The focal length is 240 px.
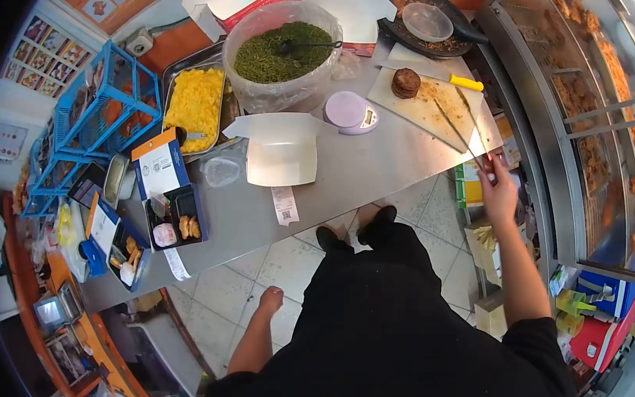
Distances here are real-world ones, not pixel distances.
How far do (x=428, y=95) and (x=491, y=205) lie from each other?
15.89 inches

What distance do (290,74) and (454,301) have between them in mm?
1839

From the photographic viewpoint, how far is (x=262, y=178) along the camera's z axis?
62.2 centimetres

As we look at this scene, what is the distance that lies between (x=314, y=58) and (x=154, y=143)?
52.4 cm

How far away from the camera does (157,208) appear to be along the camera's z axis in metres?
0.643

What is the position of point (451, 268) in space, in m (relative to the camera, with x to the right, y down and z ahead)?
(0.984, 0.521, 1.510)

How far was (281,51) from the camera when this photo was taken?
525 mm

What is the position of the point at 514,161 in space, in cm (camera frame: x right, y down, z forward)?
(134.2, -26.7, 121.6)

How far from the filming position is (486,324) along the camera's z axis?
108.3cm

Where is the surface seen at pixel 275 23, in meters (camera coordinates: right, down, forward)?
(-0.126, -0.462, 0.502)

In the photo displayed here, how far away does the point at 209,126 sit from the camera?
62.1 centimetres

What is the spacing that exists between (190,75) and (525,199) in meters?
1.983

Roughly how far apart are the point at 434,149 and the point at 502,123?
1.099 metres

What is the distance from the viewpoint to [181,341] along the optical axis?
1.436m

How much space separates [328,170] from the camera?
0.646 meters

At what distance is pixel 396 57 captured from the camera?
0.635m

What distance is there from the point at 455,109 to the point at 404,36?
0.292 m

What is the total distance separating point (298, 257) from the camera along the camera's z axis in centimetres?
151.8
